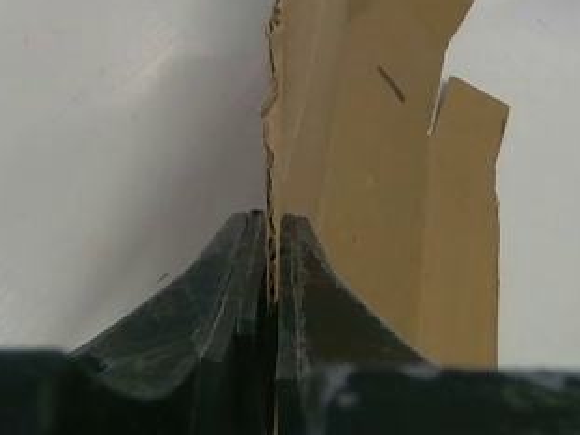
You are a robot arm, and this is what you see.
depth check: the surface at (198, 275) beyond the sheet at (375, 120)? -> no
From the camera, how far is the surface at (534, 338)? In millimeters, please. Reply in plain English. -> I'd say 401mm.
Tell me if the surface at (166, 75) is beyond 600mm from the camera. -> no
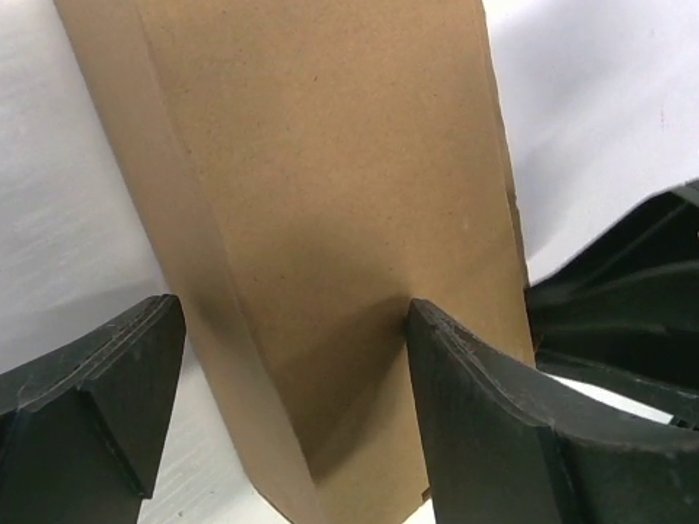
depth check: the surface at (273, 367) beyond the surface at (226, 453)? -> no
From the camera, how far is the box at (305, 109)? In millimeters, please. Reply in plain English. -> I'd say 127mm.
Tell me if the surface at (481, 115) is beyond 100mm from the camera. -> yes
